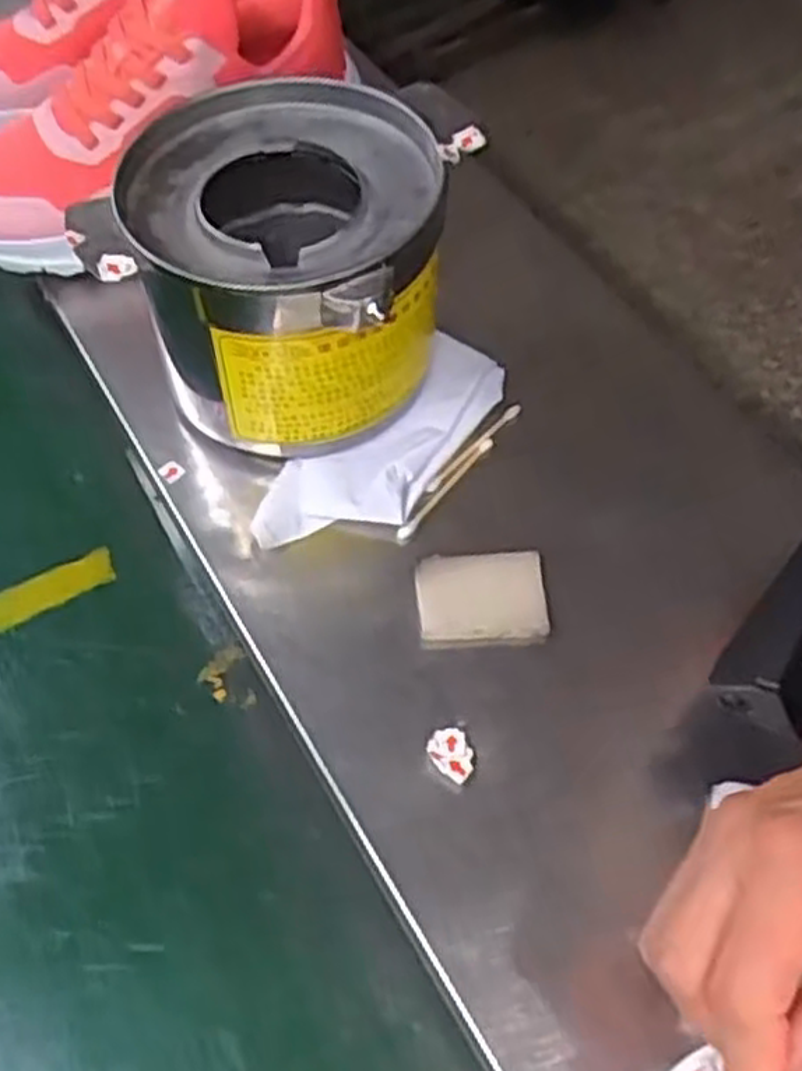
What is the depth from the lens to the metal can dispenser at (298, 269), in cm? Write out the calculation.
Edge pixels: (279, 78), (279, 458)
Actual size across the view ≈ 18.1 cm
Size in pixels = 458 - 78 = 380 px
Focal length ≈ 1000 px
Depth = focal length · actual size / size in pixels = 1000 · 18.1 / 380 = 47.6 cm
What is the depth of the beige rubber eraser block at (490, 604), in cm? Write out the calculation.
Edge pixels: (416, 598), (547, 599)
Actual size across the view ≈ 5.7 cm
Size in pixels = √((547 - 416)² + (599 - 598)²) = 131 px
Depth = focal length · actual size / size in pixels = 1000 · 5.7 / 131 = 43.5 cm
